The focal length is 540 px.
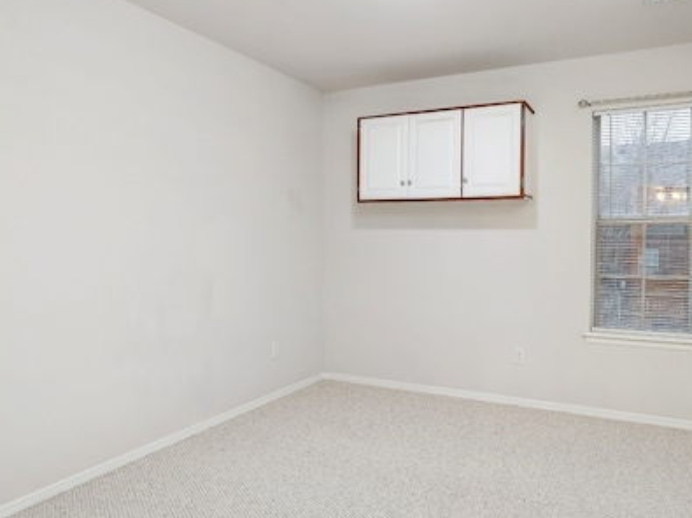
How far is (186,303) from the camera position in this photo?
11.3ft

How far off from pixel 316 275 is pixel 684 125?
9.80ft

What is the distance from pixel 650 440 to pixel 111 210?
3.42 meters

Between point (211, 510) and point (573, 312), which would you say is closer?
point (211, 510)

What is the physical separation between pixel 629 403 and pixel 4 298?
147 inches

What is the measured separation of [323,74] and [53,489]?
3.24 m

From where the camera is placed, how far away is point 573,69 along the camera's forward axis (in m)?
3.75

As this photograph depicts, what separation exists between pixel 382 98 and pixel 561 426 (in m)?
2.87

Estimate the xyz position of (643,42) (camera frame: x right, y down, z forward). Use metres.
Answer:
(1.93, -1.40, 3.42)

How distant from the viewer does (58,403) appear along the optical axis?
107 inches

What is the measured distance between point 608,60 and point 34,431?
4054 mm

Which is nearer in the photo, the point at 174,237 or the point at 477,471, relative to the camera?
the point at 477,471

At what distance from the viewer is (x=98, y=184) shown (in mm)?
2915

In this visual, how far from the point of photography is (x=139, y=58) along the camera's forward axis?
3123 mm

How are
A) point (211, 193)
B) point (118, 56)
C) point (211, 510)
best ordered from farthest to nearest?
point (211, 193), point (118, 56), point (211, 510)

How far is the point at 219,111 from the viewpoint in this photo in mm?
3681

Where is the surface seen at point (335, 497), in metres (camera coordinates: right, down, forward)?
(-0.05, 1.13, 2.56)

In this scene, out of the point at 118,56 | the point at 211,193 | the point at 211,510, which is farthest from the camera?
the point at 211,193

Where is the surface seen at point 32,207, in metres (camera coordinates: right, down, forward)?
(-1.45, -0.24, 2.61)

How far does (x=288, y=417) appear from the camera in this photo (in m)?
3.77

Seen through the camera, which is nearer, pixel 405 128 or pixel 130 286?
pixel 130 286

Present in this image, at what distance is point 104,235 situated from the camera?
2.94 meters

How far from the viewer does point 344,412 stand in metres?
3.86
